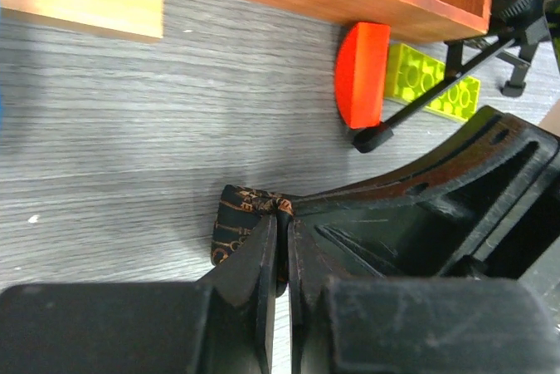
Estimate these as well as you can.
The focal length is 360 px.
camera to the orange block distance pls about 7.4 inches
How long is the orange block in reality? about 2.1 inches
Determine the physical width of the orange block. about 1.1 inches
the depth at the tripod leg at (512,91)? about 12.0 inches
